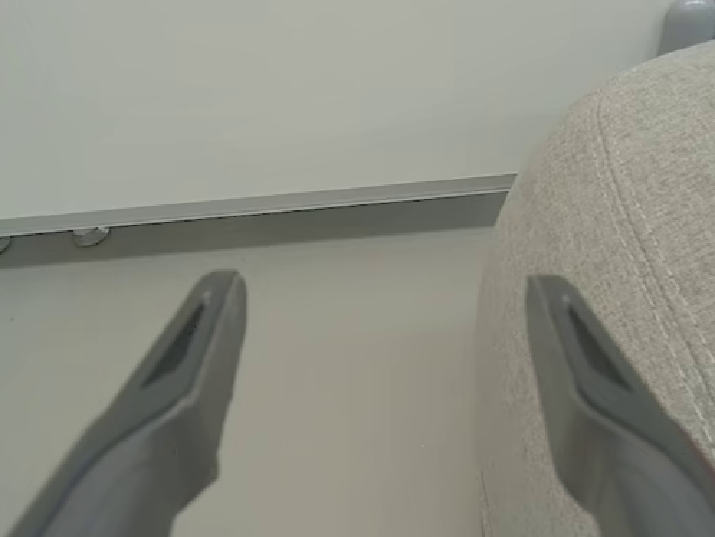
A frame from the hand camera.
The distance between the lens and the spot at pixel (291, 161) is 61.8 cm.
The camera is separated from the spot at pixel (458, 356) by 59.3 cm.
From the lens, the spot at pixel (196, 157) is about 61.0 cm away.
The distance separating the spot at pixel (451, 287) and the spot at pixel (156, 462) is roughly 57.8 cm.
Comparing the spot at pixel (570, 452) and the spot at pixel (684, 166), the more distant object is the spot at pixel (684, 166).
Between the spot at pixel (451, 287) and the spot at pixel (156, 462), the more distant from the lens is the spot at pixel (451, 287).
